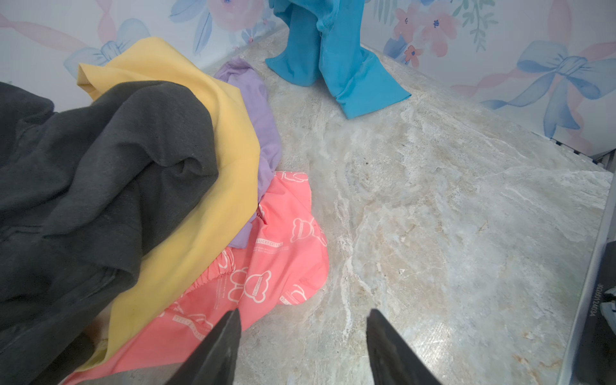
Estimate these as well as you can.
(1) Fingertips: closer than 31 cm to the yellow cloth @ (x=180, y=258)? Write 1 for yes and 0 for no.
Solution: 1
(2) Measured only along the gripper's pointing direction, how far away from the fingertips is the pink printed cloth @ (x=261, y=276)? [centimeters]
Solution: 12.3 cm
(3) Which way is the pink printed cloth @ (x=261, y=276) from the gripper, left or right?
Solution: left
